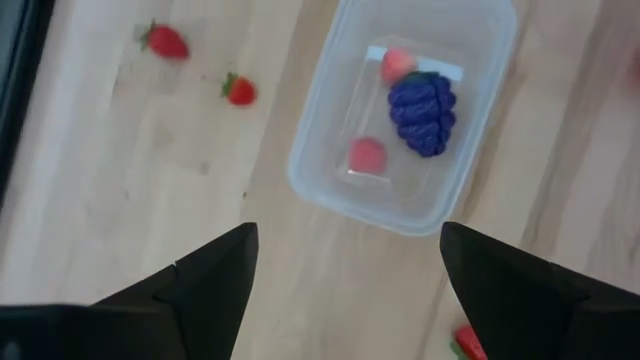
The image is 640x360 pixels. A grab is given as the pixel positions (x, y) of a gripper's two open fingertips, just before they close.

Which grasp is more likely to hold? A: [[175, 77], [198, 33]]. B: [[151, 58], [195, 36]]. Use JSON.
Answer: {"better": "B", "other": "slips"}

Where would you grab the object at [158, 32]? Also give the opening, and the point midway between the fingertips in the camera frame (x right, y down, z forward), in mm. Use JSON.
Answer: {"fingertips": [[161, 68], [185, 25]], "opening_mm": 50, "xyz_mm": [-151, -138, 326]}

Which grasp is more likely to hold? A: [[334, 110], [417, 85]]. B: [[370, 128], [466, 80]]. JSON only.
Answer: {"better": "B", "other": "finger_hits_object"}

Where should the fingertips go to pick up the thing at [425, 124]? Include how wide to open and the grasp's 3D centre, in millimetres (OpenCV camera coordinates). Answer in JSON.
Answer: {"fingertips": [[376, 111], [465, 92]], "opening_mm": 69, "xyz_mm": [77, -64, 256]}

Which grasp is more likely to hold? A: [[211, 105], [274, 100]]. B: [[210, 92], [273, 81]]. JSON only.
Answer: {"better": "B", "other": "slips"}

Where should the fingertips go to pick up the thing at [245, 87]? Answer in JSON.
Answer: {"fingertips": [[219, 91], [264, 87]]}

